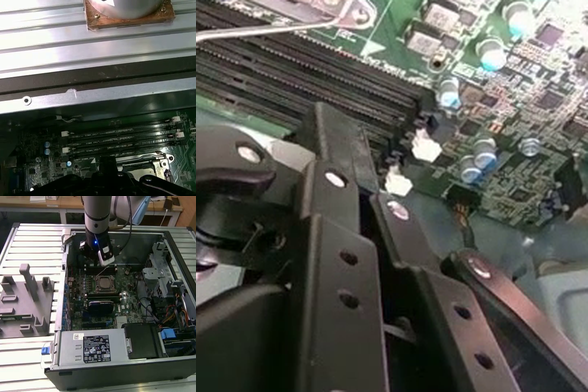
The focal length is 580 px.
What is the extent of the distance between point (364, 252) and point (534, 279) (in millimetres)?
131

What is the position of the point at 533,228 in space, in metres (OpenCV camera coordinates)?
(0.061, 0.014, 0.268)

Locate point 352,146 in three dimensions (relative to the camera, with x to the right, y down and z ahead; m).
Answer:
(-0.010, -0.013, 0.148)

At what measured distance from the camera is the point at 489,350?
0.09m

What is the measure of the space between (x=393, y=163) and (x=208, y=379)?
161mm

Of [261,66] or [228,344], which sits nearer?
[228,344]

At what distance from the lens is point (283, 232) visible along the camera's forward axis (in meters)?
0.12

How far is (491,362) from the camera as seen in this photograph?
0.09 meters

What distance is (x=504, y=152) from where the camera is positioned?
23.8cm

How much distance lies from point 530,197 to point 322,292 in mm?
186

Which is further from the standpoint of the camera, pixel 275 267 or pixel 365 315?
pixel 275 267

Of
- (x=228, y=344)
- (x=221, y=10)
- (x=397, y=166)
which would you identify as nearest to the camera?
(x=228, y=344)

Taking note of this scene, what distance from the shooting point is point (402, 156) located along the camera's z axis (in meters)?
0.22

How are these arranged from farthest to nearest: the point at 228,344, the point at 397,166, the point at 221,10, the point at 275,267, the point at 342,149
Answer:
the point at 397,166, the point at 221,10, the point at 342,149, the point at 275,267, the point at 228,344

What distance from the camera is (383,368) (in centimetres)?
7.6

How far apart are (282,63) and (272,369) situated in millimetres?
148

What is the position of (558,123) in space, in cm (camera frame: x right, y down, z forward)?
(6.1, -2.7, 22.8)

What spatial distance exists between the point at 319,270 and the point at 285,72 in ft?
0.44

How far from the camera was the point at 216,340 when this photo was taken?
0.07m

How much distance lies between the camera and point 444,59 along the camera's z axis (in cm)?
20.7

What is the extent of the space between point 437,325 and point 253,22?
0.454ft

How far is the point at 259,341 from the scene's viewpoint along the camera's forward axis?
0.259 ft

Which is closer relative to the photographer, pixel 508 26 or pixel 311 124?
pixel 311 124
